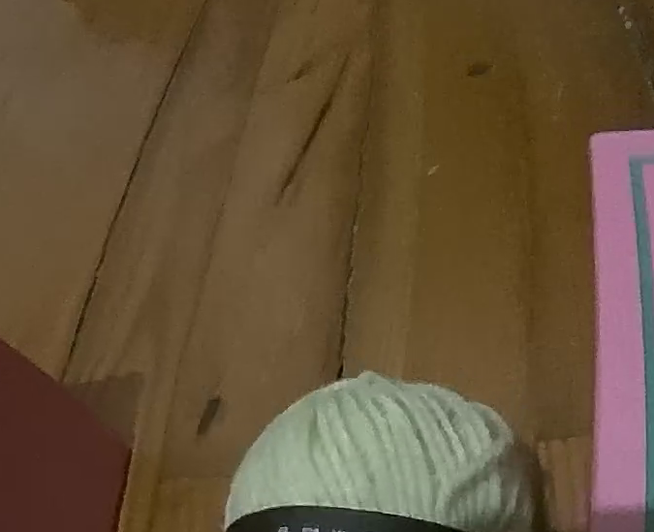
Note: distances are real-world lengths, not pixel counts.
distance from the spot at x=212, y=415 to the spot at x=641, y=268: 159 mm
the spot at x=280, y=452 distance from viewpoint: 141 mm
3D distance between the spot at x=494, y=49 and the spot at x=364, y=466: 270 mm
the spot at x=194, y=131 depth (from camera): 393 mm
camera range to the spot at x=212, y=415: 257 mm
